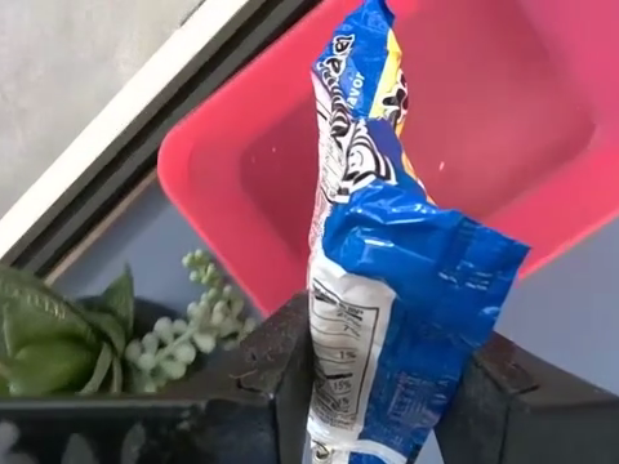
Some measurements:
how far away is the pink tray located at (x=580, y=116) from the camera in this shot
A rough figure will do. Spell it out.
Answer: Twenty centimetres.
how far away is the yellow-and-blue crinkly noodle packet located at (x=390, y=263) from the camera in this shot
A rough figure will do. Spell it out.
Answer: Six centimetres.
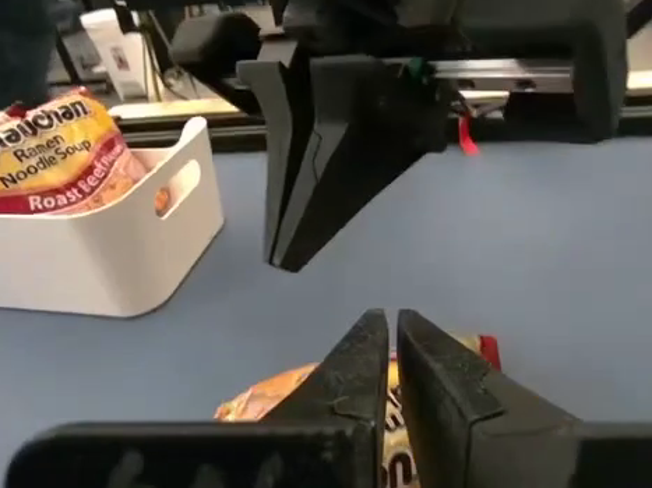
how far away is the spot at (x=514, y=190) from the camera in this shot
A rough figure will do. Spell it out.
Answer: Thirty-five centimetres.
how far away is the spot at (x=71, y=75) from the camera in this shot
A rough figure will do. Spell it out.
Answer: Three hundred ninety-one centimetres.
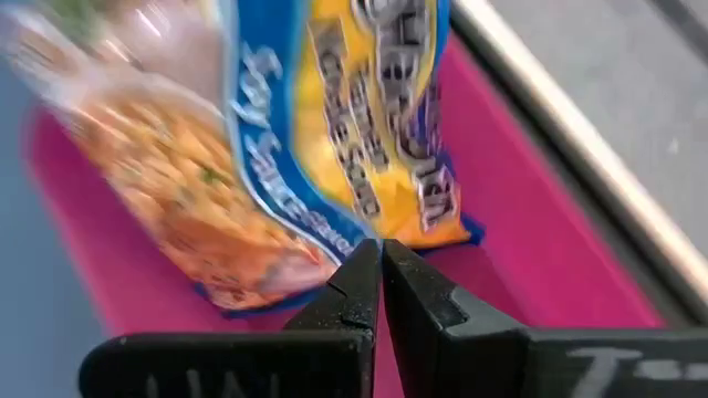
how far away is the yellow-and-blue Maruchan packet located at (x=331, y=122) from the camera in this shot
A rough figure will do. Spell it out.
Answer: Eleven centimetres.
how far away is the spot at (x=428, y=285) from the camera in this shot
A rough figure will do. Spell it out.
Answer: Eight centimetres.
